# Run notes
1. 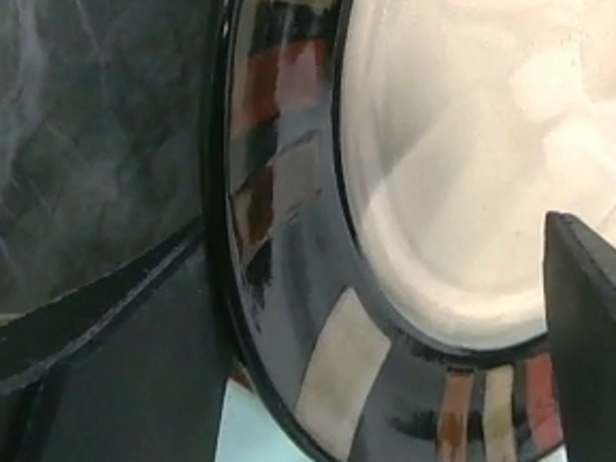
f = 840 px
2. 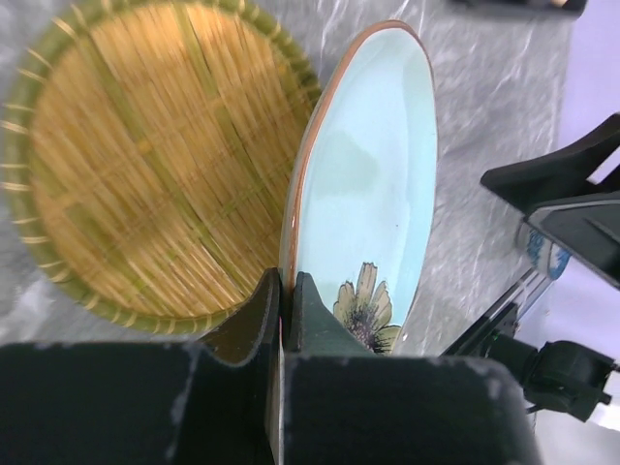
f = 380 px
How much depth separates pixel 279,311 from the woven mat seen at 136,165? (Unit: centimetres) Approximately 8.4 cm.
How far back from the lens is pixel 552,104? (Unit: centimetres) It's 56.5 cm away.
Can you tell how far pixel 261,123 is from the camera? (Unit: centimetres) Pixel 261,123 sits about 22.6 cm away.
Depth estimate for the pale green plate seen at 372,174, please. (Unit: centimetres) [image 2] I'd estimate 21.0 cm.
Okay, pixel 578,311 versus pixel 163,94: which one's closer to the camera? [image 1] Going with pixel 578,311.
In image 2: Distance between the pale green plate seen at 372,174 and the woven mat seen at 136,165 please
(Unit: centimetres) Roughly 12.3 cm.
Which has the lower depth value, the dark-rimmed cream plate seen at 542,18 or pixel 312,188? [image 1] Pixel 312,188 is closer.
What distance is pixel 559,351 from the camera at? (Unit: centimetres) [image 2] About 48.7 cm.
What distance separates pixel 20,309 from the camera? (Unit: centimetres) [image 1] Pixel 20,309 sits about 17.8 cm away.
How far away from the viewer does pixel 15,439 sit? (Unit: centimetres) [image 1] Somewhere near 7.3 cm.
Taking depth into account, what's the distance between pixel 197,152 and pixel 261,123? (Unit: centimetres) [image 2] Roughly 4.4 cm in a straight line.
